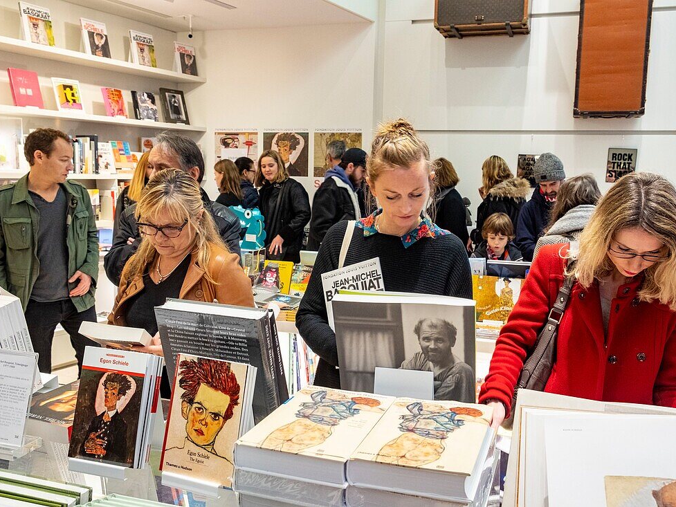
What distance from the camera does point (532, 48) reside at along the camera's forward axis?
5.92 m

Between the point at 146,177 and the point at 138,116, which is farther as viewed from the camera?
the point at 138,116

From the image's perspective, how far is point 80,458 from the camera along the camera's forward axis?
3.94ft

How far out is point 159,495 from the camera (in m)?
1.11

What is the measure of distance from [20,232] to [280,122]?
3845 mm

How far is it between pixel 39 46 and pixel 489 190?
4039 mm

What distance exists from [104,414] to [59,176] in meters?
2.80

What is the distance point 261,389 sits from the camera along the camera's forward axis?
1191 millimetres

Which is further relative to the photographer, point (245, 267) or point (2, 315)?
point (245, 267)

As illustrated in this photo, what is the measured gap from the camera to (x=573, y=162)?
5.90 meters

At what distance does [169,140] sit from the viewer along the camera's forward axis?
9.35 ft

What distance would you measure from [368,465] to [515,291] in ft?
6.96

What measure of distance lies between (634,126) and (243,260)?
418cm

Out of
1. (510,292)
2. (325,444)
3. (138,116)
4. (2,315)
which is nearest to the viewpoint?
(325,444)

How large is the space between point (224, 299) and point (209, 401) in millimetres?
819

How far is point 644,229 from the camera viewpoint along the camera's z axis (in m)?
1.41

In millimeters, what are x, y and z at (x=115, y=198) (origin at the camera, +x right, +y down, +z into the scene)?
(-2161, -539, 5974)

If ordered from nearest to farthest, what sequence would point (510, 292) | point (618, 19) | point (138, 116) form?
point (510, 292) < point (618, 19) < point (138, 116)

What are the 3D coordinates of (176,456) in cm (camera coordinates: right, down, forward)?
(-30, 38, 113)

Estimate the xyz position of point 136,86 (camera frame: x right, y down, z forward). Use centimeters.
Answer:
(-220, -183, 670)

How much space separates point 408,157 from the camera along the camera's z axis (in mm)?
1639

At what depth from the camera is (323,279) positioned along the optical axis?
1587 mm

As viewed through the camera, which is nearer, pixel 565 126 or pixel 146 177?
pixel 146 177
